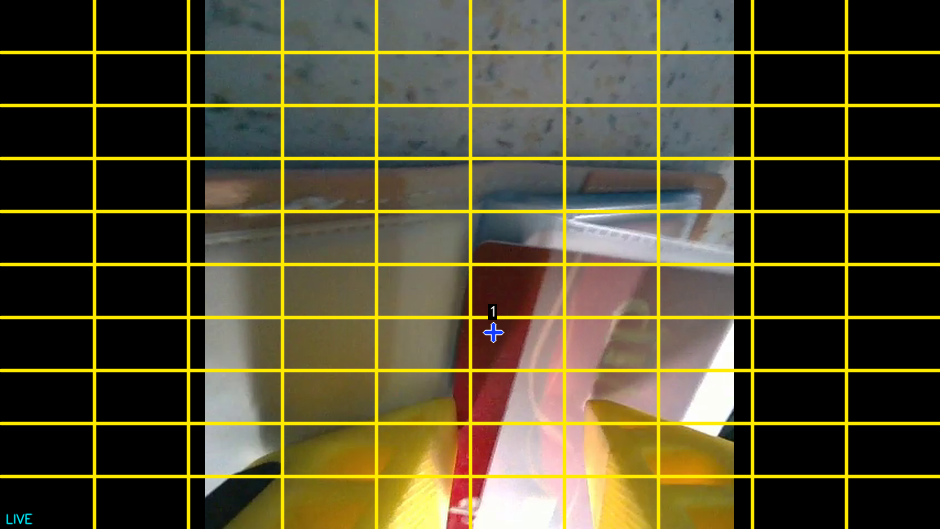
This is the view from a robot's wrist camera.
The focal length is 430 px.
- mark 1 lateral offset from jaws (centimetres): left by 0.5
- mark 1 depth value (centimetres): 8.6
